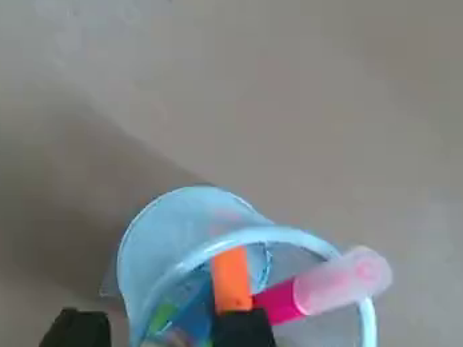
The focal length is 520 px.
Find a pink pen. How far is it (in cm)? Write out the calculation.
Position in the image: (328, 283)
Endpoints: (315, 267), (334, 308)
Apparent size = sqrt((334 - 315)^2 + (308 - 267)^2) = 45 px
Physical size ≈ 1.3 cm
Depth = focal length * physical size / apparent size = 520 * 1.3 / 45 = 15.0 cm
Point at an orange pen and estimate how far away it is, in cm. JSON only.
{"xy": [230, 278], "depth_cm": 16.3}
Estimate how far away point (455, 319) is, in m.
0.310
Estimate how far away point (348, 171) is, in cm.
27.7
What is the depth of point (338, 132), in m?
0.272
